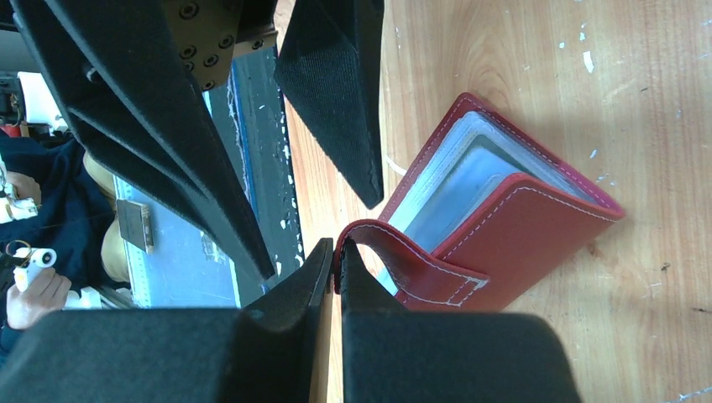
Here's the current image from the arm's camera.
Prompt: does pixel <147, 287> sit closer to the lens than pixel <338, 42> does
True or false?
Response: False.

Prompt: Which one is more in the foreground, pixel <659, 289> or pixel <138, 243>?
Response: Pixel <659, 289>.

Prompt: Would you say pixel <128, 246> or pixel <522, 138> is farther from the camera?
Response: Pixel <128, 246>.

Prompt: Tell me how far into the scene pixel <532, 124> sits, measured from the camera. Use cm. Roughly is fine.
Response: 17 cm.

